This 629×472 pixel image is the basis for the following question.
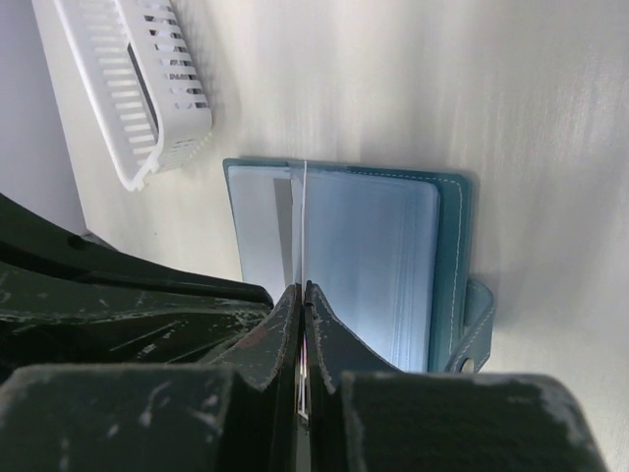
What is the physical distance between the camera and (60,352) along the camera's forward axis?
0.467ft

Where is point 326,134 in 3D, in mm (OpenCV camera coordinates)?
(6, -51, 186)

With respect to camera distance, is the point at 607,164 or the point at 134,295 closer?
the point at 607,164

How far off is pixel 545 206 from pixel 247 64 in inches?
6.68

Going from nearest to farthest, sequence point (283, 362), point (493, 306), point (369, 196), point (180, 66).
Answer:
1. point (283, 362)
2. point (493, 306)
3. point (369, 196)
4. point (180, 66)

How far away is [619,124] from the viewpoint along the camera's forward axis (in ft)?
0.347

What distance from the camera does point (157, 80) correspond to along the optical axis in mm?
223

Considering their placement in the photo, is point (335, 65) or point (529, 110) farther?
point (335, 65)

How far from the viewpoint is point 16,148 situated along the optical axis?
0.577 m

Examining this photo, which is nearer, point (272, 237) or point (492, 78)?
point (492, 78)

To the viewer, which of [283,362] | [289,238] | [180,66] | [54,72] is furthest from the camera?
[54,72]

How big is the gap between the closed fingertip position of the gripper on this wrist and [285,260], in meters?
0.074

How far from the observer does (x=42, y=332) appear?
0.443 feet

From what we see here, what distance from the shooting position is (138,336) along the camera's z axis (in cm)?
15.3

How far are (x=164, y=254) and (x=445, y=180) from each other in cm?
31.5

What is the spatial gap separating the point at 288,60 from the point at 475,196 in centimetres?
11.5

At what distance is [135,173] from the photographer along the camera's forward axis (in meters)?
0.295

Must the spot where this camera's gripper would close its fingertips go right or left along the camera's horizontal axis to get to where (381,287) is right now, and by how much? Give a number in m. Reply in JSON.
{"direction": "right", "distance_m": 0.034}

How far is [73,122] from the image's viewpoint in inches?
19.86

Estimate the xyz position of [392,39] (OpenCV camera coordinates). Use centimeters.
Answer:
(3.0, -7.7, 14.8)

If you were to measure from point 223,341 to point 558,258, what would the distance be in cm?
13.4

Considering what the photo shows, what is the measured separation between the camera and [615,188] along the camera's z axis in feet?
0.361

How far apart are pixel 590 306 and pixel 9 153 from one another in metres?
0.724

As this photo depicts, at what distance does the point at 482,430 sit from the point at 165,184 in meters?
0.345

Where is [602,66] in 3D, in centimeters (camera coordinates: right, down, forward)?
(8.0, -4.8, 10.5)

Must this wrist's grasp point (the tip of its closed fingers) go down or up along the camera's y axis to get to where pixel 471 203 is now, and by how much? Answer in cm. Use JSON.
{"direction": "up", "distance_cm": 3.3}

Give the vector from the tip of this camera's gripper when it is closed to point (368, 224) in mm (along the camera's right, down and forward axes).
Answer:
(27, -27, 21)
